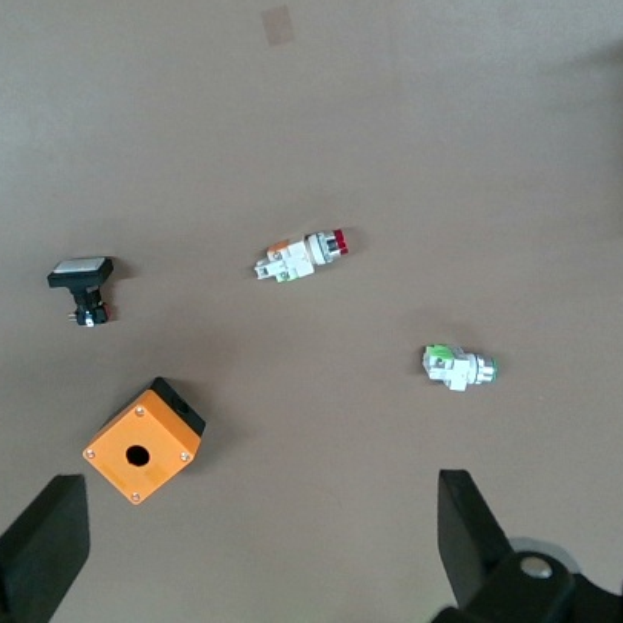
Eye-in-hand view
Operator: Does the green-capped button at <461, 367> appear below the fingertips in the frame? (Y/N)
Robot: N
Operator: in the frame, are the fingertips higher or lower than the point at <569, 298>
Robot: lower
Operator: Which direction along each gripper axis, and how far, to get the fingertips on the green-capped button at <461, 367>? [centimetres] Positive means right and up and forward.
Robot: 15, -7, 37
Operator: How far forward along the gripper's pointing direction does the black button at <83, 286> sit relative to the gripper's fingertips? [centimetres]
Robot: 37
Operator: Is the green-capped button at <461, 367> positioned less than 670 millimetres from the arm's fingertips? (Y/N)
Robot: Y
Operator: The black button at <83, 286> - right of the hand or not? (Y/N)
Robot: N
